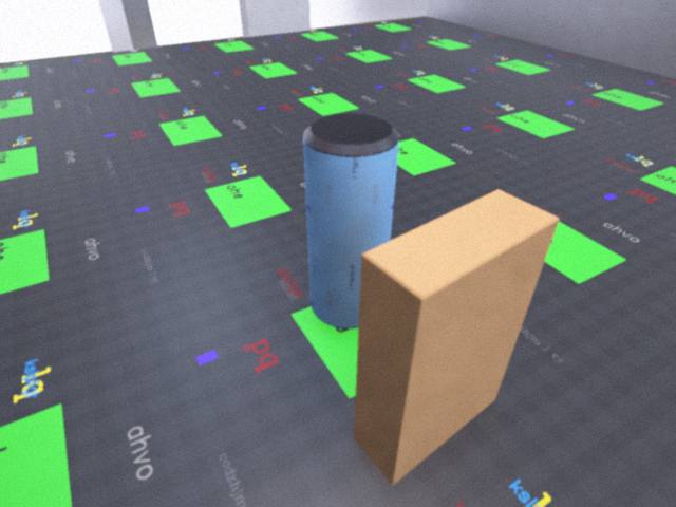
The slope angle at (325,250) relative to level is 90 deg.
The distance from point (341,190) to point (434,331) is 4.0 inches.
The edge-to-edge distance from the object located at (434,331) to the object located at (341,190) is 2.2 inches.
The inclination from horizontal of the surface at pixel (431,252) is 0 deg.
